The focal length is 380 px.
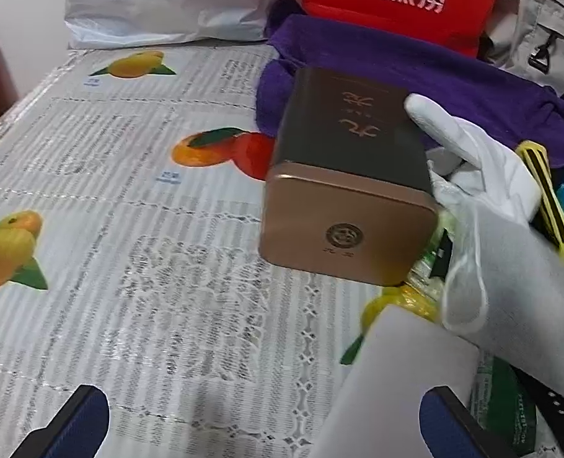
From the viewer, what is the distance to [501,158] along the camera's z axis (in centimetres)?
21.5

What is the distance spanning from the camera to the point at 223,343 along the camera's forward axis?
0.558 feet

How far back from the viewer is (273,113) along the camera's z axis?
0.866 ft

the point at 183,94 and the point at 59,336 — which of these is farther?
the point at 183,94

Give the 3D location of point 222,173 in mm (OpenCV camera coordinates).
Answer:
(-39, -37, 248)

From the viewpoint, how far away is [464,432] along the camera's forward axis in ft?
0.253

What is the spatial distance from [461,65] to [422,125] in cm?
29.1

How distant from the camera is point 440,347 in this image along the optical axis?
0.143 meters

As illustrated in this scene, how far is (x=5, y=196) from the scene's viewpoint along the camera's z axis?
0.717ft

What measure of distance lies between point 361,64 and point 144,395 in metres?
0.385

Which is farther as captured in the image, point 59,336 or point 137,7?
point 137,7

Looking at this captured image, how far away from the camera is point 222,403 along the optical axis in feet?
0.493

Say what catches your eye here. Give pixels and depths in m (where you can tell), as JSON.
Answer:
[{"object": "foam block", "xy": [396, 409], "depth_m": 0.127}, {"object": "tin box", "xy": [352, 180], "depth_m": 0.164}, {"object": "towel", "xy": [476, 87], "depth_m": 0.409}, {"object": "glove", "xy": [476, 155], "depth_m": 0.204}, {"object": "mesh pouch", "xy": [532, 297]}]

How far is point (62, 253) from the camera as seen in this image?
0.193 metres

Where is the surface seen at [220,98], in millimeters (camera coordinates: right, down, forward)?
(-51, -114, 313)

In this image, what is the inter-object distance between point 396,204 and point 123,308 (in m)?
0.139

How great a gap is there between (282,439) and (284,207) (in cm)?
10.2

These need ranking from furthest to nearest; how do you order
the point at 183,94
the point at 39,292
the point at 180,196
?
the point at 183,94 → the point at 180,196 → the point at 39,292
